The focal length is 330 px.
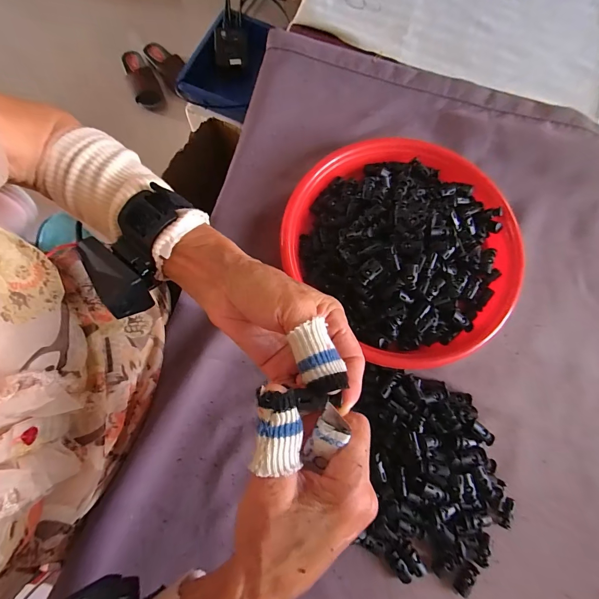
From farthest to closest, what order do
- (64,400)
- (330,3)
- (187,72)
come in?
(187,72)
(330,3)
(64,400)

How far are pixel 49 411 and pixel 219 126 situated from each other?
0.639 meters

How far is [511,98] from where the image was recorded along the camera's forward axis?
431 millimetres

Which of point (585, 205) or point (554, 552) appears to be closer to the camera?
point (554, 552)

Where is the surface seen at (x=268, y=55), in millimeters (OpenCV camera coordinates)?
(-41, -326, 439)

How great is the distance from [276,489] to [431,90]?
0.491 meters

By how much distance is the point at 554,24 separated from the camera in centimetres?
46.2

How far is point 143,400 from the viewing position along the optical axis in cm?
31.7

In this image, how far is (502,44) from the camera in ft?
1.493

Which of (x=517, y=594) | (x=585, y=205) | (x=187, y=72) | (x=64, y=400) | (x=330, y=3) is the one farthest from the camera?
(x=187, y=72)

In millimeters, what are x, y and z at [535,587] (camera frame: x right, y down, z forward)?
(219, 268, 305)

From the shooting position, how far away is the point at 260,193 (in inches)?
15.28

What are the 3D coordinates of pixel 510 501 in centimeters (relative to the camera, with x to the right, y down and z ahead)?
(20.3, 19.5, 31.7)

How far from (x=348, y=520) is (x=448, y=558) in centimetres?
21.6

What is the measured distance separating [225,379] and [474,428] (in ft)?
0.832

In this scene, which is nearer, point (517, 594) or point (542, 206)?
point (517, 594)

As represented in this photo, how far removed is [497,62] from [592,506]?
0.542 meters

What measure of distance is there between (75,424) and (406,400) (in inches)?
11.52

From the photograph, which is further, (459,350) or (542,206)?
(542,206)

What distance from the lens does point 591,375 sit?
0.353 m

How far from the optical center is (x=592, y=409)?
344 mm

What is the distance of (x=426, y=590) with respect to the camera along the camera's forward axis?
303 mm

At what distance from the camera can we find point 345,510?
167mm
